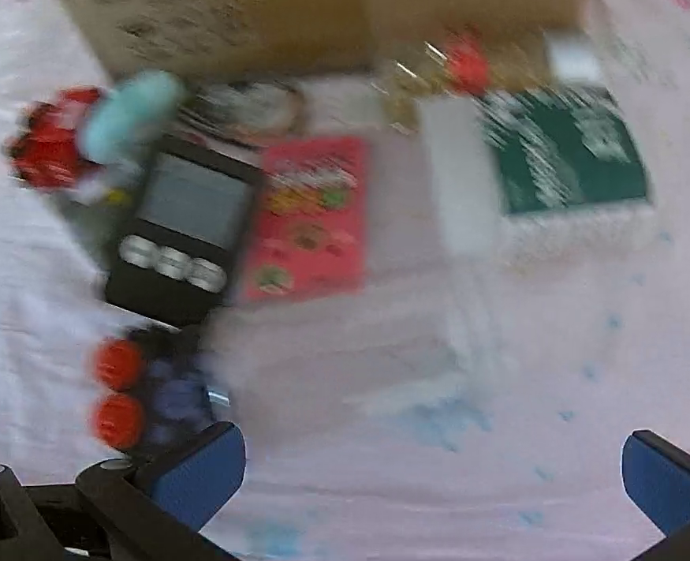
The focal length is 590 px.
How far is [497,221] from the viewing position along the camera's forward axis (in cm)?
18.5

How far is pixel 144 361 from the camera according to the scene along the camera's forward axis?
0.196 meters

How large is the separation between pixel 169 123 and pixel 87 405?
0.127m

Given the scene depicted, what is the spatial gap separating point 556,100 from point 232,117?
149 mm

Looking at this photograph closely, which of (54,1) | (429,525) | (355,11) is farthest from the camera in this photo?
(54,1)

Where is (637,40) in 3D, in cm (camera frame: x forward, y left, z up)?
(26.4, -15.0, 13.0)

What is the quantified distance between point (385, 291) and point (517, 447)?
0.249 ft

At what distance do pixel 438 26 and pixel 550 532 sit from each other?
0.213 meters

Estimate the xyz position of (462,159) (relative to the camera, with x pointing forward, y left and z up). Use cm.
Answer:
(19.5, -4.0, 4.2)

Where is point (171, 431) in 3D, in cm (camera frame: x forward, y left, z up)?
(18.2, 5.8, -4.8)

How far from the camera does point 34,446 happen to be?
0.716 feet

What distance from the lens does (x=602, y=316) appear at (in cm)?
20.0

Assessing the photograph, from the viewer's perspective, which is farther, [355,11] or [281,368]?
[355,11]

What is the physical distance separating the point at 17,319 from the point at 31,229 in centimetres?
5.1

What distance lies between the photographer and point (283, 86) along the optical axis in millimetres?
273

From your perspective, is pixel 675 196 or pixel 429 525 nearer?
pixel 429 525

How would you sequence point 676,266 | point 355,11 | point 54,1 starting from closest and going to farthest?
point 676,266
point 355,11
point 54,1

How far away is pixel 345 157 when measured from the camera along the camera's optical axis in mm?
245

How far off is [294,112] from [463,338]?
0.132 m

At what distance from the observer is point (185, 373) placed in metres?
0.191

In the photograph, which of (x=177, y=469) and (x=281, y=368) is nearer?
(x=177, y=469)

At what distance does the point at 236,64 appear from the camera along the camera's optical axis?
0.915 feet

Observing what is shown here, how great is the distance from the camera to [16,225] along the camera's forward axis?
10.98 inches
